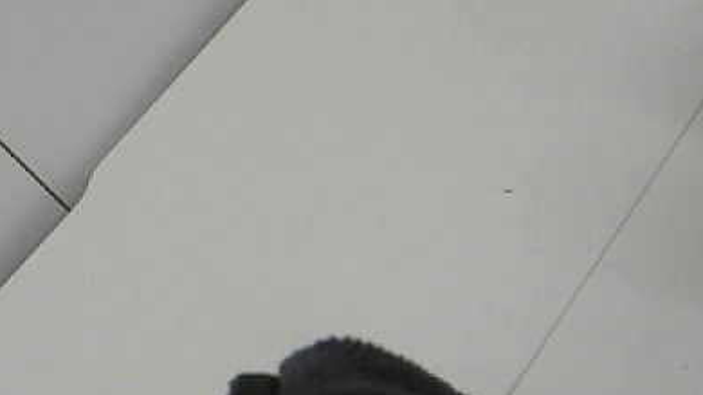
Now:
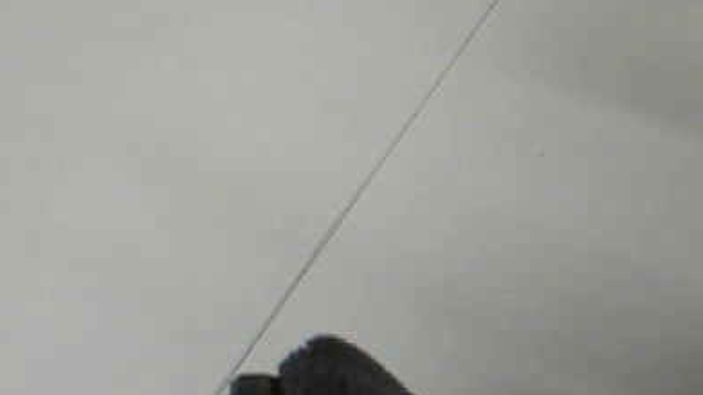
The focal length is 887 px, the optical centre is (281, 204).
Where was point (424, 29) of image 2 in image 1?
[557, 244]
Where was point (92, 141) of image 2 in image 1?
[248, 346]
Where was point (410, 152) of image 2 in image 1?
[550, 362]
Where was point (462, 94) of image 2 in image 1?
[599, 306]
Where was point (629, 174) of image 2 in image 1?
out of view
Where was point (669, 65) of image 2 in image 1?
out of view
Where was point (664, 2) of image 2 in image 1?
out of view
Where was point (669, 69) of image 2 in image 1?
out of view
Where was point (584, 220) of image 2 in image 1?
out of view
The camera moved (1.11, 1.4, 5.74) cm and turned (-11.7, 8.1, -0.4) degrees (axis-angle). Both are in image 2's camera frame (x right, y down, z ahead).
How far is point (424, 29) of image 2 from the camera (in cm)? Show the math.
Same point in image 1: (557, 244)
Lens distortion: small
With the camera's turn undone = (557, 244) rotated by (11.7, -8.1, 0.4) degrees = (427, 64)
Parallax in y = 64 - 29 = 35 px
Pixels from centre = 64 - 204 = -140 px
Depth = (focal length · move down - pixels from centre · move ahead) / parallax = (887 · 1.4 - (-140) · 5.74) / 35 = (1241.8 - (-803.6)) / 35 = 2045.4 / 35 = 58.4 cm
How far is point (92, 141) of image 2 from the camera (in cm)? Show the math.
Same point in image 1: (248, 346)
Lens distortion: small
With the camera's turn undone = (248, 346) rotated by (11.7, -8.1, 0.4) degrees = (121, 163)
Parallax in x = 121 - 92 = 29 px
Pixels from centre = 121 - 281 = -160 px
Depth = (focal length · move right - pixels from centre · move ahead) / parallax = (887 · 1.11 - (-160) · 5.74) / 29 = (984.57 - (-918.4)) / 29 = 1902.97 / 29 = 65.6 cm
